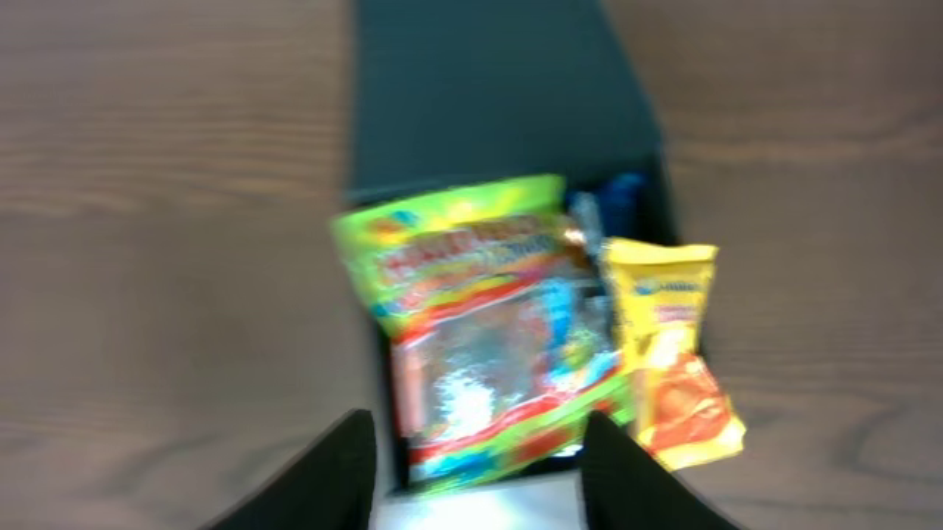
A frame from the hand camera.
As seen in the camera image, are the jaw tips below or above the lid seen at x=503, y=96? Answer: Below
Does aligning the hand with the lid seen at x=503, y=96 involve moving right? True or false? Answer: True
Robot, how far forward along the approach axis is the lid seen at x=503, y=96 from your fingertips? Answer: 11.0 inches
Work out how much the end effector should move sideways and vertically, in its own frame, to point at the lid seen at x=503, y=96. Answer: 0.8 inches to the right and 1.3 inches up
